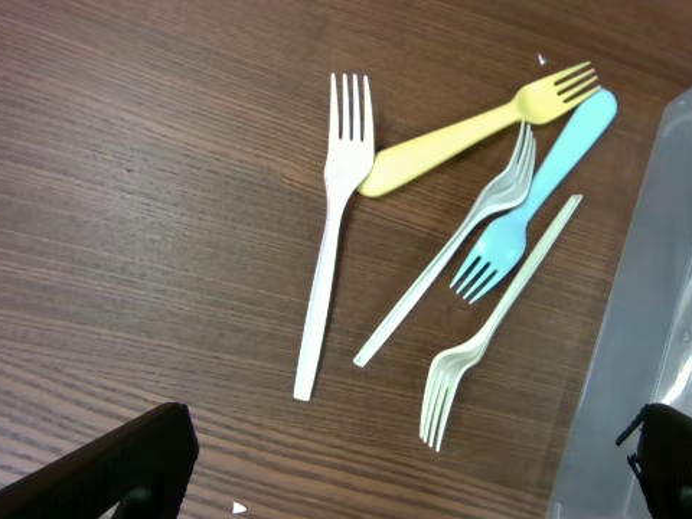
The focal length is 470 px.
Which image half, left or right, should the arm drop a lid in so it shares a side with the blue fork near 496,253?
right
If a flashlight at the white fork near 349,163 were aimed straight at the blue fork near 496,253, which way across the photo would its beam point, left or right?
right
